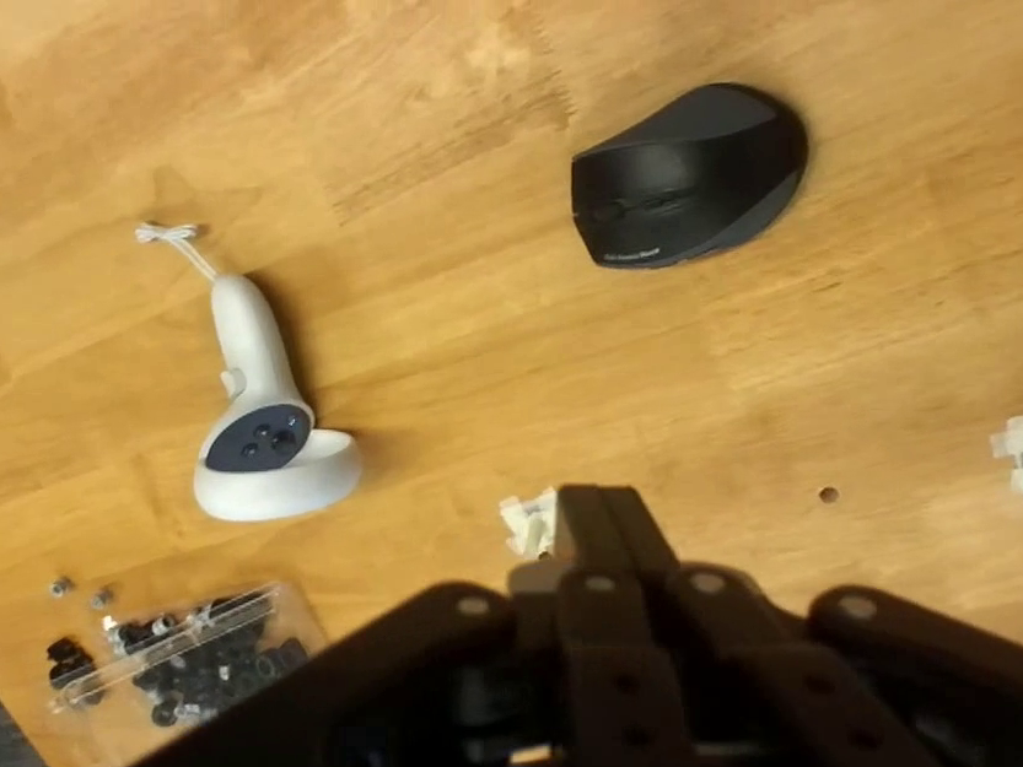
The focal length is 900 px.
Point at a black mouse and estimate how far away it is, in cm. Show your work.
Pixel: (684, 185)
Edges: (656, 113), (727, 246)
Apparent size = √((727 - 656)² + (246 - 113)²) = 151 px
True size ≈ 6.6 cm
Depth = focal length · true size / apparent size = 900 · 6.6 / 151 = 39.3 cm
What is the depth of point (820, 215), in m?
0.408
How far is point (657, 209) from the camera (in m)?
0.398
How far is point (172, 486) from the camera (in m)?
0.606
